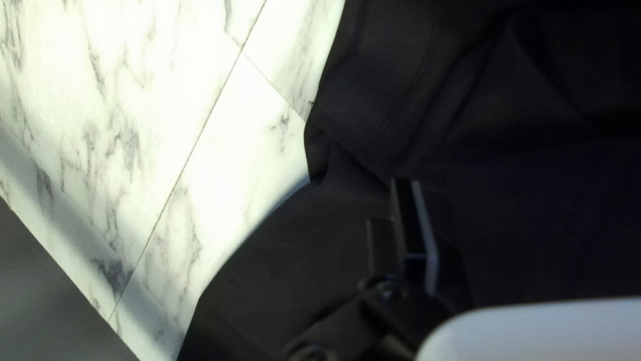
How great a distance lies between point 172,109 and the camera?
0.326m

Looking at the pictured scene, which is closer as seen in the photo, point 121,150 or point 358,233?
point 358,233

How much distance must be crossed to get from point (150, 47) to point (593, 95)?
0.835 ft

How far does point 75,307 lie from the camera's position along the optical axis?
0.611m

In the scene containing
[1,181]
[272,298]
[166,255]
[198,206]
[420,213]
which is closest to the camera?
[420,213]

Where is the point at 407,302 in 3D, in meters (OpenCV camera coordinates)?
(0.018, 0.026, 0.100)

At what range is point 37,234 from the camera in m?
0.598

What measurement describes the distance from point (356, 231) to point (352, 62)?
9.1cm

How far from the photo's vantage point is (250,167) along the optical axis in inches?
11.94

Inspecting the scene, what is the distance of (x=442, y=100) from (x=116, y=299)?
477 millimetres

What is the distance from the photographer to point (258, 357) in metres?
0.382

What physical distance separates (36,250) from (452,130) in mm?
609

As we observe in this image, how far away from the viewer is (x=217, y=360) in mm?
436

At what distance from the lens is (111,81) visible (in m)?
0.355

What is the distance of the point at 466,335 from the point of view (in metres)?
0.076

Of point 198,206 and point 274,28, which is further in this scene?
point 198,206

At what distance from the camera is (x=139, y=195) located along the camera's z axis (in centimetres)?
40.6

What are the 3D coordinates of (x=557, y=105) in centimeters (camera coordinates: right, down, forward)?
(7.4, -2.4, 15.1)

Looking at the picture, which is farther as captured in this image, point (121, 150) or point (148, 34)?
point (121, 150)

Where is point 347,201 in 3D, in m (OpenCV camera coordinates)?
(0.013, 0.010, 0.228)

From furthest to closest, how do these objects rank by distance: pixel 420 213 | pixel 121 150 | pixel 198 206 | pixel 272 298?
pixel 121 150
pixel 198 206
pixel 272 298
pixel 420 213

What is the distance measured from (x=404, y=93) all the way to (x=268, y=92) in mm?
95

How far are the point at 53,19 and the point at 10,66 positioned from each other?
0.358 feet
